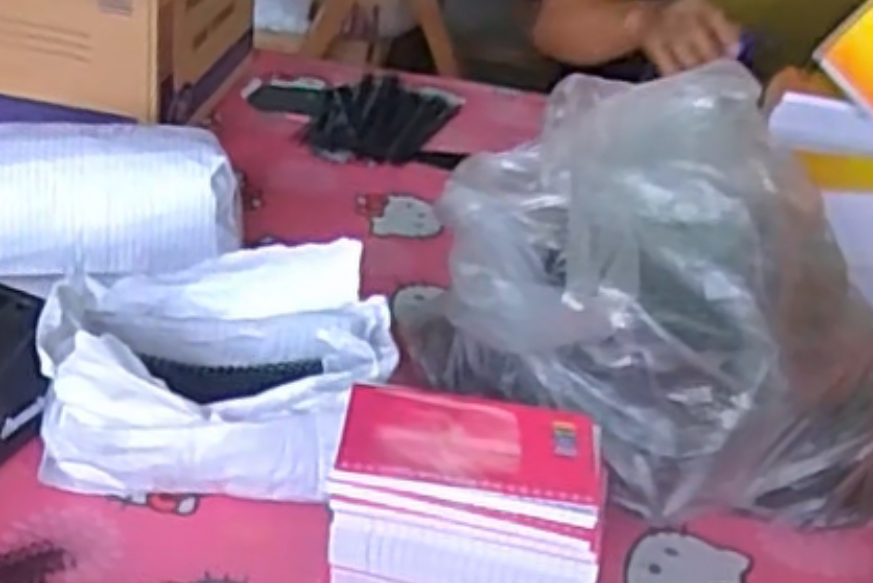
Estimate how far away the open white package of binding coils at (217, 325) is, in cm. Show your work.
Endpoints: (41, 365), (398, 365)
Physical size ≈ 21.2 cm
Size in pixels = 398 - 41 = 357 px
Focal length ≈ 1240 px
Distance from the camera = focal length × physical size / size in pixels = 1240 × 21.2 / 357 = 73.6 cm
